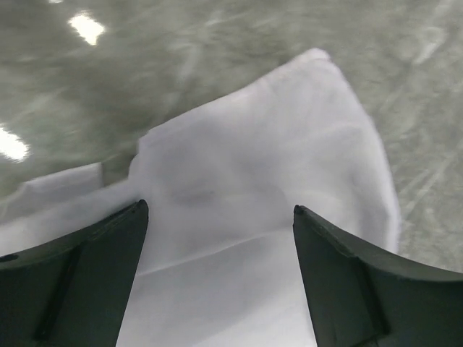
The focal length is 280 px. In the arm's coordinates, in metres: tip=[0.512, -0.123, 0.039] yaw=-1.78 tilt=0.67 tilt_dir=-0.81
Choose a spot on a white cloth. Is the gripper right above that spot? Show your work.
White cloth: pixel (222, 173)
Where the gripper would land: (204, 192)
Gap right in the picture ≈ 0.011 m
Gap up in the picture ≈ 0.011 m
Picture right, in the arm's axes = (cos(yaw), sin(yaw)) = (cos(-1.78), sin(-1.78)) = (-0.208, -0.978)
Picture up, in the arm's axes = (-sin(yaw), cos(yaw)) = (0.978, -0.208)
Move = gap right × picture right + gap up × picture up = 0.011 × (-0.208, -0.978) + 0.011 × (0.978, -0.208) = (0.008, -0.013) m
Target = tip + move = (0.512, -0.123) + (0.008, -0.013) = (0.520, -0.136) m
Length of the move = √(0.008² + (-0.013)²) = 0.015 m
Lined up (within 0.02 m)? 0.015 < 0.02, so yes
